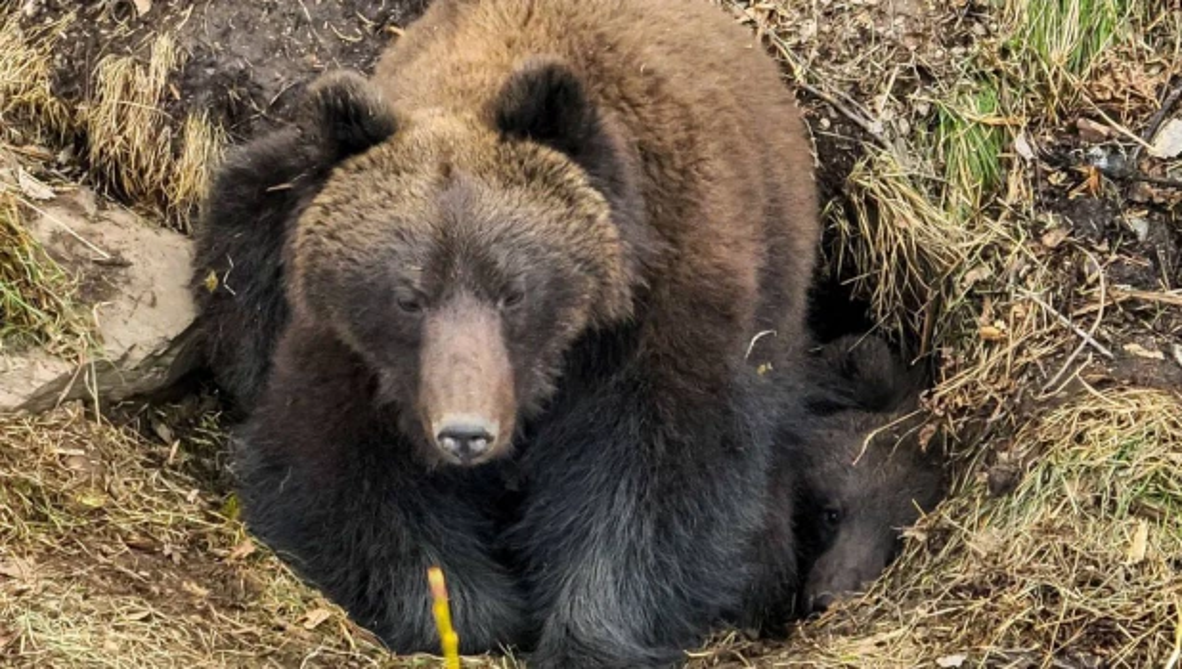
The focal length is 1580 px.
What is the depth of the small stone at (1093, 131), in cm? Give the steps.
Endpoints: (1075, 126), (1110, 136)
Real size: about 15.2 cm
Size in the image = sqrt((1110 - 1075)^2 + (136 - 126)^2) = 36 px
Depth = focal length * real size / size in the image = 1580 * 15.2 / 36 = 667.1 cm
